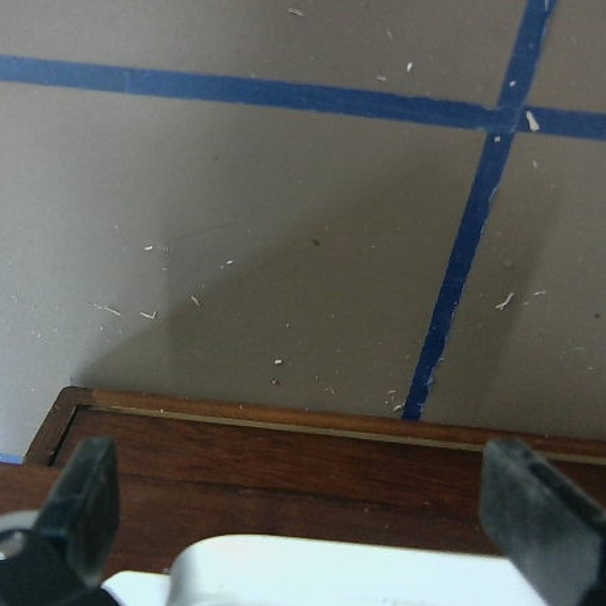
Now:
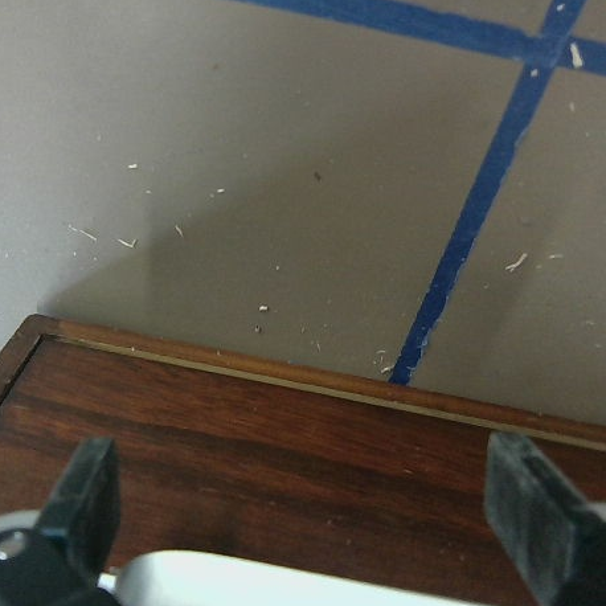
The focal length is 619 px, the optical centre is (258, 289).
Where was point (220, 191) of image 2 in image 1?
[229, 262]
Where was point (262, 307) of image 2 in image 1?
[277, 361]
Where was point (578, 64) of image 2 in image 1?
[535, 128]
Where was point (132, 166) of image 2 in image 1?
[148, 247]
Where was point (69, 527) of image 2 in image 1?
on the gripper
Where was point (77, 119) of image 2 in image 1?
[96, 213]
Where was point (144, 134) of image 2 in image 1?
[157, 220]
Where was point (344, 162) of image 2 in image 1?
[338, 228]
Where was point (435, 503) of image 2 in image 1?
[455, 531]
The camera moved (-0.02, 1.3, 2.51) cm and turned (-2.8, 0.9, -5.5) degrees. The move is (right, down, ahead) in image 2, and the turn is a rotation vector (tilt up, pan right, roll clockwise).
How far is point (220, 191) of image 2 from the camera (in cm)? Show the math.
Match in image 1: (229, 262)
Lens distortion: small
Corrected for the turn = (229, 262) rotated by (2.8, -0.9, 5.5) degrees = (223, 228)
Parallax in y = 228 - 191 = 37 px
Pixels from centre = 228 - 289 = -61 px
Depth = (focal length · move down - pixels from centre · move ahead) / parallax = (619 · 1.3 - (-61) · 2.51) / 37 = (804.7 - (-153.11)) / 37 = 957.81 / 37 = 25.9 cm
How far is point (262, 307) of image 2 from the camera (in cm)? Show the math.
Match in image 1: (277, 361)
Lens distortion: small
Corrected for the turn = (277, 361) rotated by (2.8, -0.9, 5.5) degrees = (262, 332)
Parallax in y = 332 - 307 = 25 px
Pixels from centre = 332 - 289 = 43 px
Depth = (focal length · move down - pixels from centre · move ahead) / parallax = (619 · 1.3 - 43 · 2.51) / 25 = (804.7 - 107.93) / 25 = 696.77 / 25 = 27.9 cm
